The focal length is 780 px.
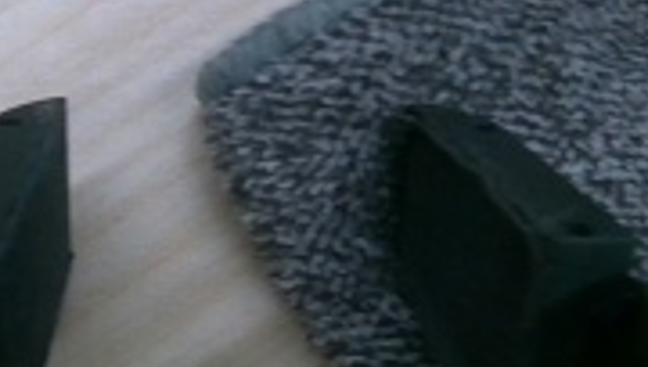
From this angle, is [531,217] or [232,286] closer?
[531,217]

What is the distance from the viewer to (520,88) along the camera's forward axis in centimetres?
10.7

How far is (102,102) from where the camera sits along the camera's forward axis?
0.11 meters

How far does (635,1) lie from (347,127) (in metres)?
0.05

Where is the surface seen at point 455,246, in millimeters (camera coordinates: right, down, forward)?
(13, 6, 85)

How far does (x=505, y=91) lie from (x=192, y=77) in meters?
0.04

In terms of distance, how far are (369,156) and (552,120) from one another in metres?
0.03

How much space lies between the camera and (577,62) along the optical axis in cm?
11.0

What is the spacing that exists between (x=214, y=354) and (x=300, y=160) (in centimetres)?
3.1

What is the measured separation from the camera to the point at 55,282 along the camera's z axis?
0.09m

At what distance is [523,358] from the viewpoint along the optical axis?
0.246 ft

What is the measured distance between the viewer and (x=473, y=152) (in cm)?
8.7

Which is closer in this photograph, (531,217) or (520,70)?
(531,217)

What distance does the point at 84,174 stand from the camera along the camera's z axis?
4.33 inches

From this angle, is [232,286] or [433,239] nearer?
[433,239]

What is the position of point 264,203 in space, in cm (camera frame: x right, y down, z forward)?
(-0.7, 0.2, 9.4)

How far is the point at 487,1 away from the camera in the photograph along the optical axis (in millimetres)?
110

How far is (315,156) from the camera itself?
0.10 m

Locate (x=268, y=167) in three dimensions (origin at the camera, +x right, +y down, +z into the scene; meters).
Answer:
(-0.007, -0.002, 0.095)

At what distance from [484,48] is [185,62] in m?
0.04
